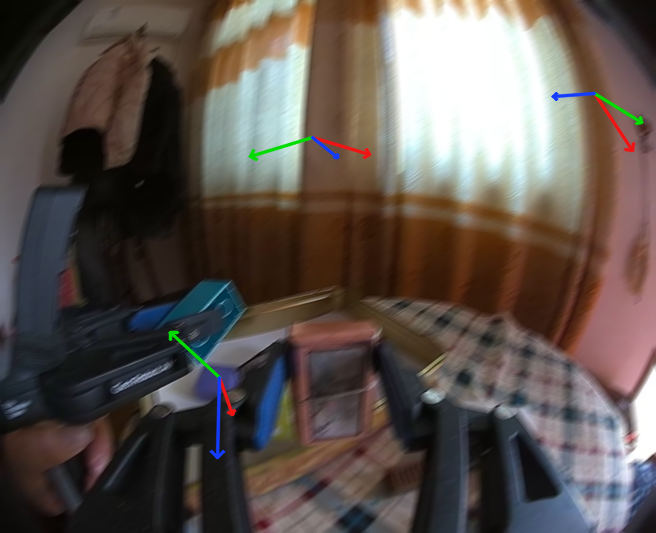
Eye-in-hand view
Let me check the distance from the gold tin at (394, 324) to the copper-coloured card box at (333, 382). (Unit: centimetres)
20.9
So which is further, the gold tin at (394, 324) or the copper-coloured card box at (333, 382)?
gold tin
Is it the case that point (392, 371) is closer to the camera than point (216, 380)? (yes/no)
yes
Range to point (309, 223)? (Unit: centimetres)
74.8
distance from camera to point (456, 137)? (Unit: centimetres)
51.8
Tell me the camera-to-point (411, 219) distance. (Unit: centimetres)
64.5
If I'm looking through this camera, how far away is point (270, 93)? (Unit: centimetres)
82.7
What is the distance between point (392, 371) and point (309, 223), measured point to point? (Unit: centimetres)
69.5
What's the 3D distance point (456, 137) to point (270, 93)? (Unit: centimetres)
79.0
